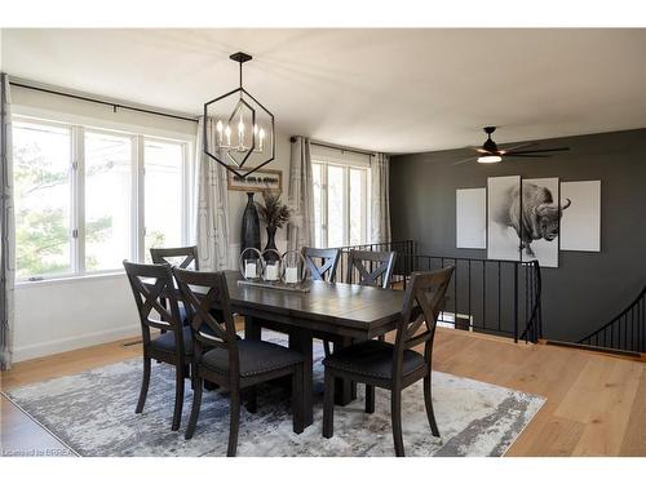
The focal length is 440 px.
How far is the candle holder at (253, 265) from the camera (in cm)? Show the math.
Edge pixels: (251, 247), (251, 279)
Real size ≈ 25.2 cm
Size in pixels = 279 - 247 = 32 px
Distance from the camera = focal length * real size / size in pixels = 440 * 25.2 / 32 = 346.5 cm
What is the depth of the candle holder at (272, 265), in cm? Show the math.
Edge pixels: (272, 249), (272, 281)
Real size ≈ 24.9 cm
Size in pixels = 281 - 249 = 32 px
Distance from the camera = focal length * real size / size in pixels = 440 * 24.9 / 32 = 342.4 cm
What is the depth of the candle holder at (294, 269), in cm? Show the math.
Edge pixels: (293, 249), (293, 284)
Real size ≈ 25.0 cm
Size in pixels = 284 - 249 = 35 px
Distance from the camera = focal length * real size / size in pixels = 440 * 25.0 / 35 = 314.3 cm
